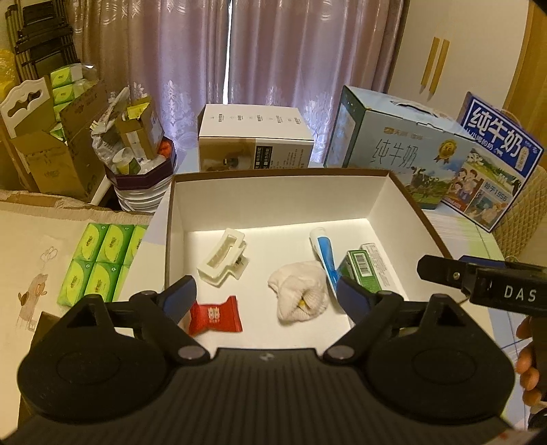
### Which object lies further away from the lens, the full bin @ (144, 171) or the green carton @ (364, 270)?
full bin

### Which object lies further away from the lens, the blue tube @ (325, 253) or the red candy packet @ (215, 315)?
blue tube

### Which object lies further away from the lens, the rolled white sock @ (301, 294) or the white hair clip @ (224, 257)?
white hair clip

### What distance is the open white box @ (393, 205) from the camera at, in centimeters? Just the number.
38.4

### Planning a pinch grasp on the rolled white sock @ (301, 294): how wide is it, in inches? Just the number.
2.6

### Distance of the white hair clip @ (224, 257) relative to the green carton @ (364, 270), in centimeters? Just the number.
19.4

